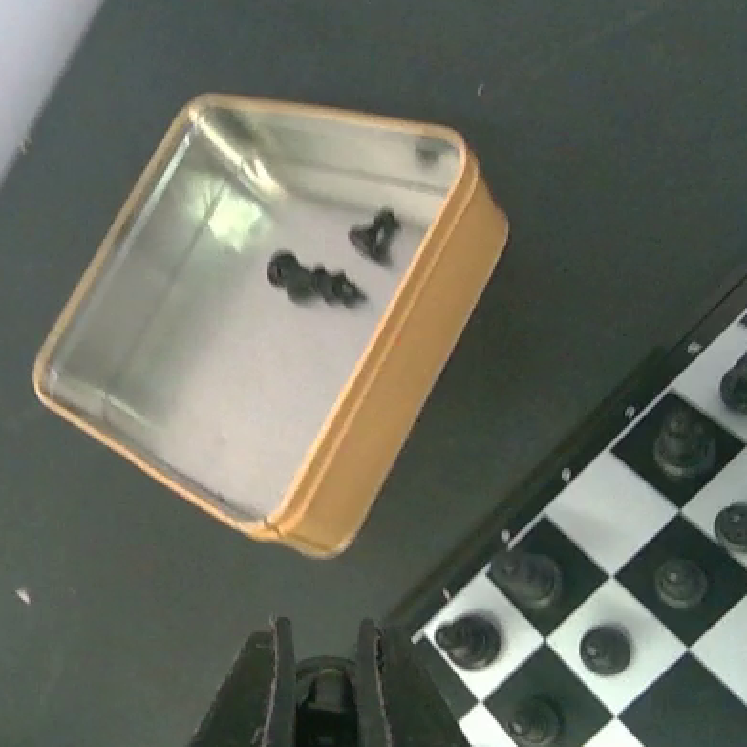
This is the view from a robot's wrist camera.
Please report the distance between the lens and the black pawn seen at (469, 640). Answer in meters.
The camera is 0.262 m from the black pawn seen at (469, 640).

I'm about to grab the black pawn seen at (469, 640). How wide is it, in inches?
I'd say 0.8 in.

